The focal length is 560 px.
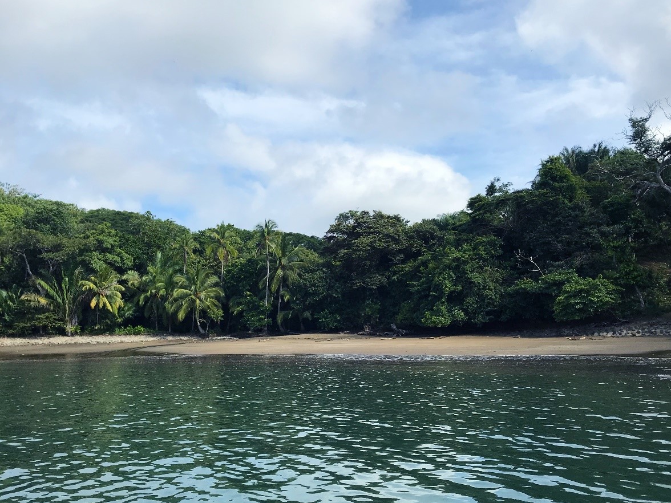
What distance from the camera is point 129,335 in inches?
2277

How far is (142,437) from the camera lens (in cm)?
1446

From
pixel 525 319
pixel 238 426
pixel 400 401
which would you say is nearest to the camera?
pixel 238 426

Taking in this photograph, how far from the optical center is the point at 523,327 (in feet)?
156

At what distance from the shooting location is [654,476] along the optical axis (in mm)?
10312

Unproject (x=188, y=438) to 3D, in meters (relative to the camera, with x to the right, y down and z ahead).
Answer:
(-3.80, 4.83, 14.23)

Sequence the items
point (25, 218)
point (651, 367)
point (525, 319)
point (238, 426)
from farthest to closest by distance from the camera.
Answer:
point (25, 218), point (525, 319), point (651, 367), point (238, 426)

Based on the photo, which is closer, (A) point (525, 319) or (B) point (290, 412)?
(B) point (290, 412)

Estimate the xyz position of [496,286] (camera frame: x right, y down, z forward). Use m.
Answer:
(13.04, 2.82, 45.57)

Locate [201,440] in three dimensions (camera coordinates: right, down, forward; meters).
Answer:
(-3.42, 4.81, 14.04)

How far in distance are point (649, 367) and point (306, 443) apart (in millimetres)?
19592

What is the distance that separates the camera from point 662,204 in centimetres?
4256

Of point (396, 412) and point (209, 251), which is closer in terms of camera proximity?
point (396, 412)

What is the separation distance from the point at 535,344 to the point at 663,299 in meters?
11.3

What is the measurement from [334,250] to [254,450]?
46268mm

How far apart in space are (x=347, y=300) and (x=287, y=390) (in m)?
35.1

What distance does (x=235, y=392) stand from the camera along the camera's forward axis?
22.1 m

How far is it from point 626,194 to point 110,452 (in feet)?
145

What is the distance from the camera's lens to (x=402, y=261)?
2217 inches

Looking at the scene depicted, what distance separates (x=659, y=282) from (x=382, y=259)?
24617 mm

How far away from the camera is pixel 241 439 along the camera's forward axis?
14.1 metres

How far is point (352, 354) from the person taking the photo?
3923 cm

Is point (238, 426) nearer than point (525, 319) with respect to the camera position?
Yes
